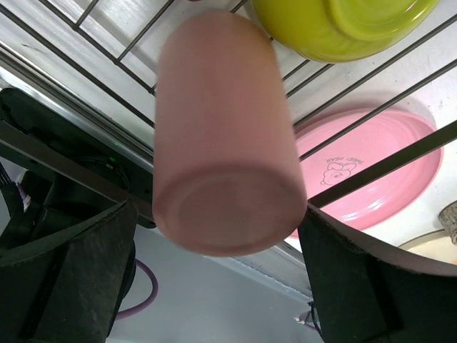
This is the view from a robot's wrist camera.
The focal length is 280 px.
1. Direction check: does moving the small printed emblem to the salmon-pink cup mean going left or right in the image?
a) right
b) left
b
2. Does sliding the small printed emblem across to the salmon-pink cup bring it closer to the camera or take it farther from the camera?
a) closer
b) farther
a
